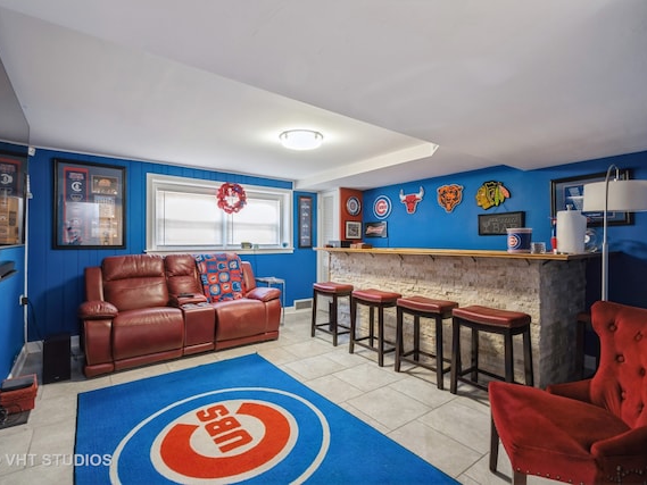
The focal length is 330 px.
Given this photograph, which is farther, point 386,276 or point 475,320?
point 386,276

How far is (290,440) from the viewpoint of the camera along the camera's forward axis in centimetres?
211

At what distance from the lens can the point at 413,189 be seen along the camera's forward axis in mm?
5055

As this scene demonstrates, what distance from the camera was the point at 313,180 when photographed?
5.44 m

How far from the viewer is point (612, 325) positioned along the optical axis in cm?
176

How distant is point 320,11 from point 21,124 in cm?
248

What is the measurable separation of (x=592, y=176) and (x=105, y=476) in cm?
453

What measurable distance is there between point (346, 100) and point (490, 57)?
79 centimetres

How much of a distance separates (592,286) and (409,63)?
3054 mm

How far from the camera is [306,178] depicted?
562 cm

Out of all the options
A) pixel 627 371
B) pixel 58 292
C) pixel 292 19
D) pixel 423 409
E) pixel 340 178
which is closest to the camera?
pixel 292 19

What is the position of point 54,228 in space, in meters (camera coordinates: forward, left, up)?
(3.76, 3.13, 0.16)

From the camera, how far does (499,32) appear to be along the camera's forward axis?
139cm

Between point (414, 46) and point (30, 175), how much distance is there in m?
4.30

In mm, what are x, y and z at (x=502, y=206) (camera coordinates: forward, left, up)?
(4015, -2113, 431)

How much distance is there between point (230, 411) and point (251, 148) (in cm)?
272

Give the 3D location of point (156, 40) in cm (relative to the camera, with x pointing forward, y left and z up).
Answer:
(141, 72, 87)

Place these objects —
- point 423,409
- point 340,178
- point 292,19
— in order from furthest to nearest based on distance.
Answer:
point 340,178
point 423,409
point 292,19

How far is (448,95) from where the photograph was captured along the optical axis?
6.50 feet

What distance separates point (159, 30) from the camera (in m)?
1.35

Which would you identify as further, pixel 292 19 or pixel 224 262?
pixel 224 262

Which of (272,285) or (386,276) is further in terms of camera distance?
(272,285)

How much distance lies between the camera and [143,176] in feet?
14.4
